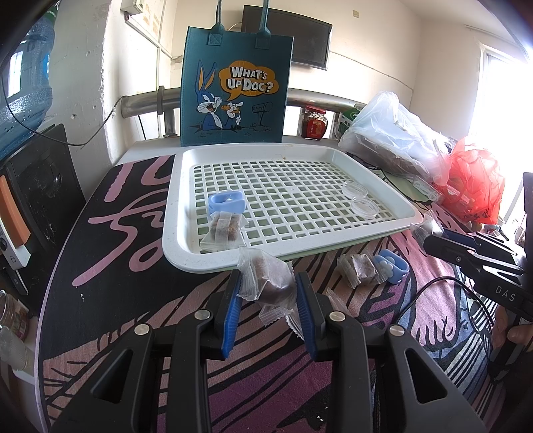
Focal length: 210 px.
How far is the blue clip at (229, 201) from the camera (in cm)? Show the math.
Actual size ≈ 3.9 cm
Endpoints: (208, 203), (246, 201)
Size in the image = √((246 - 208)² + (203 - 201)²) = 38 px
Distance from the camera = focal length × actual size / size in the image = 210 × 3.9 / 38 = 21.6 cm
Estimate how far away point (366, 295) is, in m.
0.169
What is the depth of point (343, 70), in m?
1.395
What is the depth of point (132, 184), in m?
0.274
